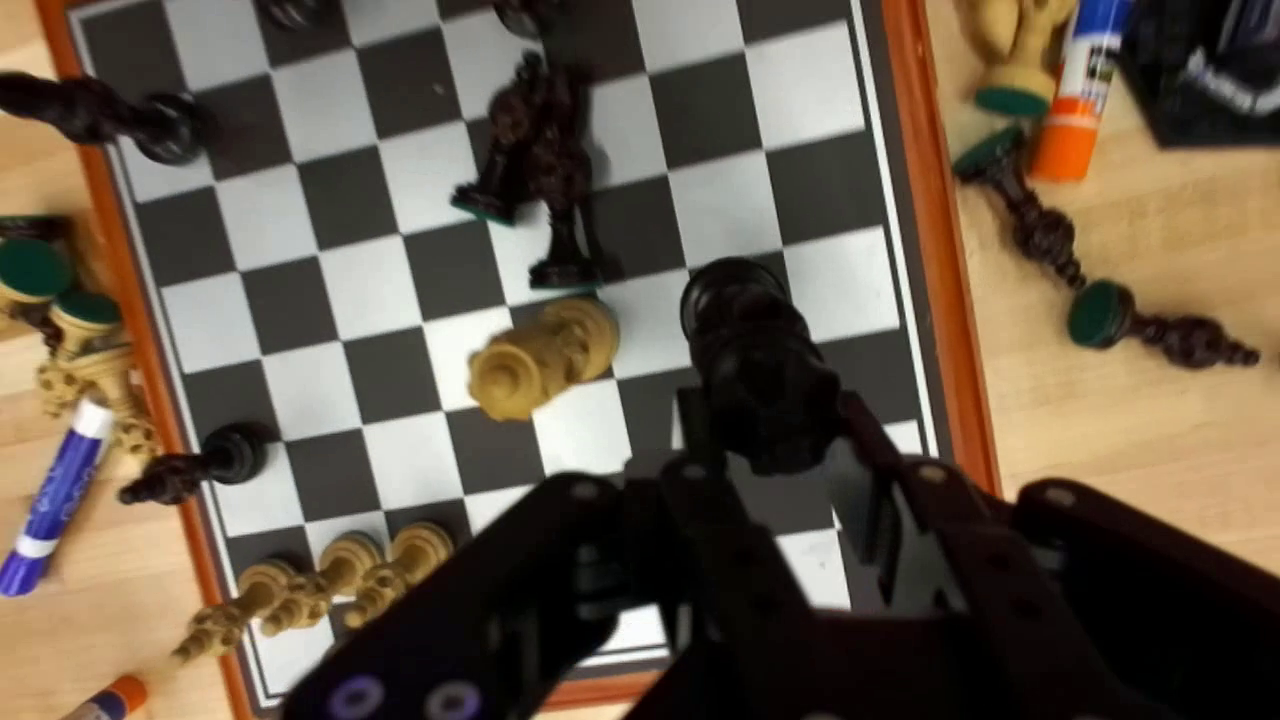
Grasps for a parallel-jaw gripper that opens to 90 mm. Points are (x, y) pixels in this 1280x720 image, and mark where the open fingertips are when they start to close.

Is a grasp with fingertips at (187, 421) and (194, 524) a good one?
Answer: Yes

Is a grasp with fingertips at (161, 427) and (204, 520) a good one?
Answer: Yes

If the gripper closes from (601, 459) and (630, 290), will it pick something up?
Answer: No

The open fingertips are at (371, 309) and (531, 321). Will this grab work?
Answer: No

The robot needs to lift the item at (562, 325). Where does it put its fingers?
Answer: [[499, 299], [568, 426]]

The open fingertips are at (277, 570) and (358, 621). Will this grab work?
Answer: Yes

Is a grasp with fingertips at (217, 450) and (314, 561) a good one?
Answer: No

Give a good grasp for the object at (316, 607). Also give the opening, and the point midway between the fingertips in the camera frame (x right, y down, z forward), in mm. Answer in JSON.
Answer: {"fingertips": [[270, 534], [366, 643]], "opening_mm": 61, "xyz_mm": [-135, 96, 308]}

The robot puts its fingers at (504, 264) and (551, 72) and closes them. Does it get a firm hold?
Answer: No

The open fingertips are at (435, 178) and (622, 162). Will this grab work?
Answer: Yes

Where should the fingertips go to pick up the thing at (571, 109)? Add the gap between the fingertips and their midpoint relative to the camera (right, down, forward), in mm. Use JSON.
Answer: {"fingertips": [[430, 208], [632, 166]], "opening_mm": 88, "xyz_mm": [-46, -71, 303]}

